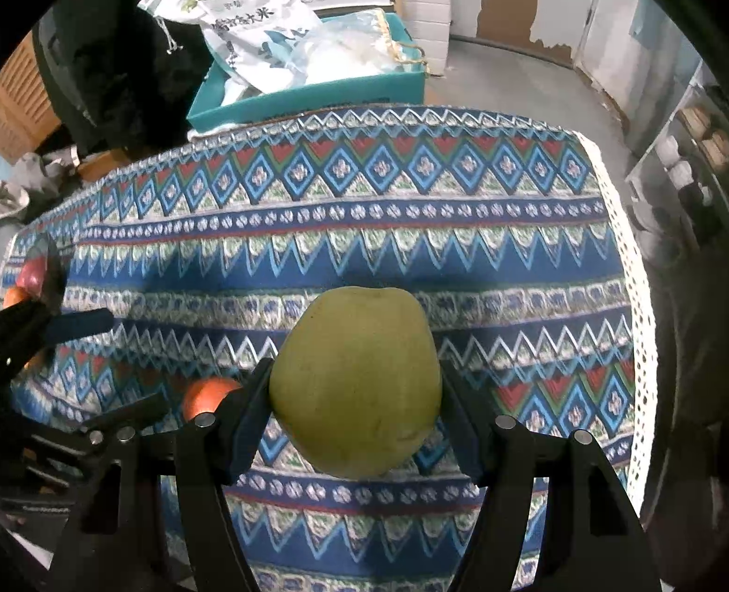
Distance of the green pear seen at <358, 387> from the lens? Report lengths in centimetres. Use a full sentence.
The green pear seen at <358, 387> has a depth from the camera of 8.0 centimetres.
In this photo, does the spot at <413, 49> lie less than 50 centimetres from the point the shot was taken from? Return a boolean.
true
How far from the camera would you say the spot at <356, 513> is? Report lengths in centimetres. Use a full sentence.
The picture puts the spot at <356, 513> at a depth of 14.7 centimetres.
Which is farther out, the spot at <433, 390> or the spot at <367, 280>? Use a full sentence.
Of the spot at <433, 390> and the spot at <367, 280>, the more remote from the camera is the spot at <367, 280>.
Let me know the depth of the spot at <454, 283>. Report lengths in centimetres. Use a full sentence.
The distance from the camera to the spot at <454, 283> comes out to 19.8 centimetres.
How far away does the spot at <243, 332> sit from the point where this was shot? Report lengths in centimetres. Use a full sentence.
The camera sees the spot at <243, 332> at a depth of 20.1 centimetres.
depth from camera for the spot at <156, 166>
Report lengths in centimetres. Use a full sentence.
The picture puts the spot at <156, 166> at a depth of 23.7 centimetres.
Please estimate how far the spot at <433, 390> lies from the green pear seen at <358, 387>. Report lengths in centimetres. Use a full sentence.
The direct distance between the spot at <433, 390> and the green pear seen at <358, 387> works out to 2.5 centimetres.
